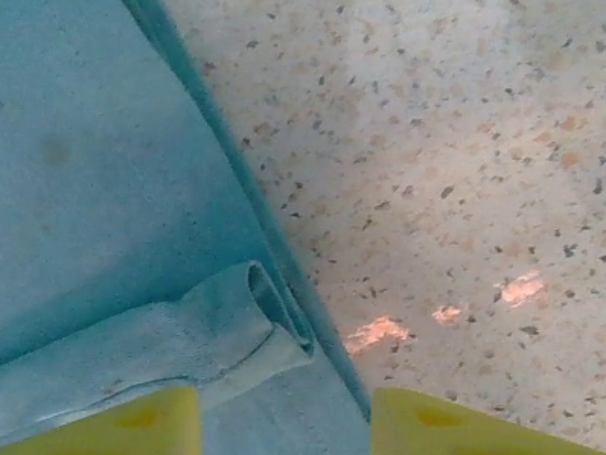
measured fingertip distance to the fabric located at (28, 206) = 0.09 m
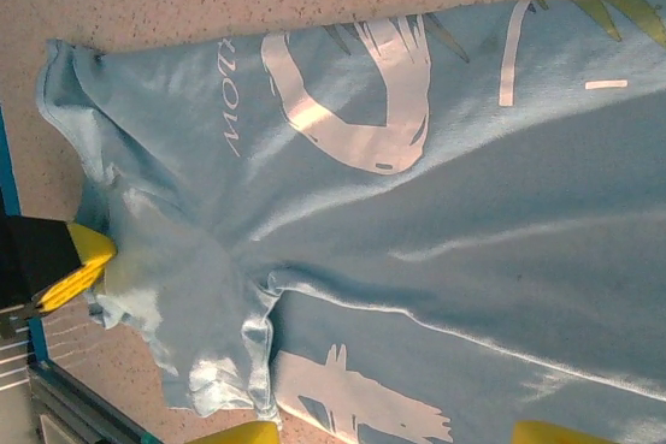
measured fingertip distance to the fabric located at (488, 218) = 0.12 m
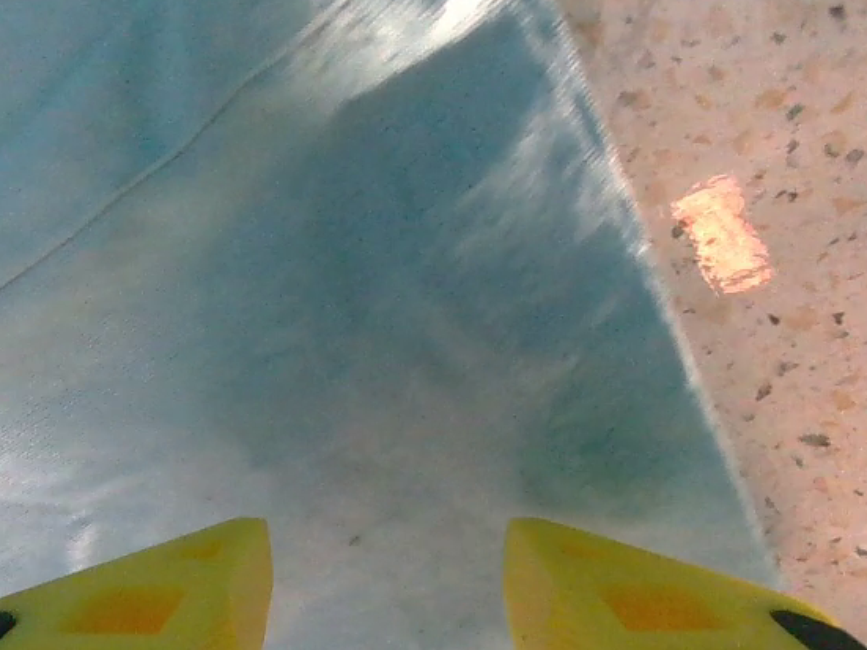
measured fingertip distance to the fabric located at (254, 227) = 0.05 m
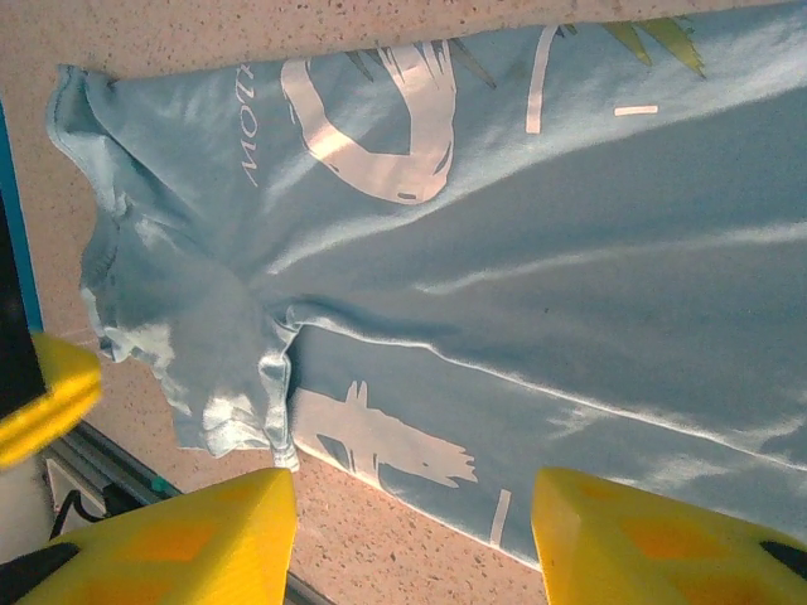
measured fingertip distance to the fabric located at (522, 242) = 0.12 m
